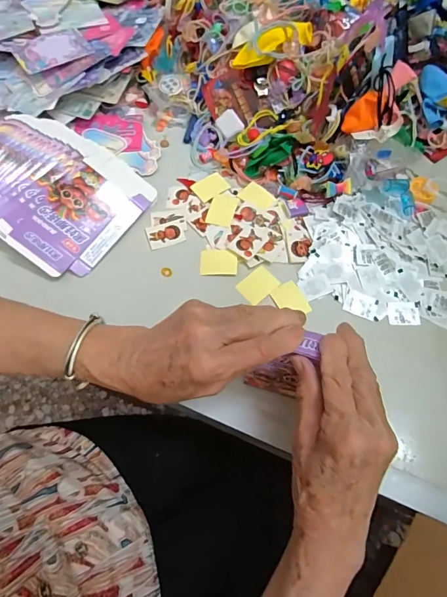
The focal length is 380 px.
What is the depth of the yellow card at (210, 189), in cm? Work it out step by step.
Edge pixels: (196, 195), (224, 178)
True span ≈ 3.9 cm
Span in pixels = sqrt((224 - 196)^2 + (195 - 178)^2) = 33 px
Distance from the camera = focal length * true span / span in pixels = 380 * 3.9 / 33 = 44.9 cm
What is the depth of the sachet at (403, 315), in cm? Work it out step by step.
Edge pixels: (386, 313), (419, 313)
True span ≈ 3.4 cm
Span in pixels = 419 - 386 = 33 px
Distance from the camera = focal length * true span / span in pixels = 380 * 3.4 / 33 = 39.2 cm
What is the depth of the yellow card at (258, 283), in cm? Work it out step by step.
Edge pixels: (244, 298), (271, 273)
True span ≈ 3.9 cm
Span in pixels = sqrt((271 - 244)^2 + (298 - 273)^2) = 37 px
Distance from the camera = focal length * true span / span in pixels = 380 * 3.9 / 37 = 40.1 cm
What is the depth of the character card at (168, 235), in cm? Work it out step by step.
Edge pixels: (147, 239), (184, 230)
True span ≈ 4.2 cm
Span in pixels = sqrt((184 - 147)^2 + (239 - 230)^2) = 38 px
Distance from the camera = focal length * true span / span in pixels = 380 * 4.2 / 38 = 42.0 cm
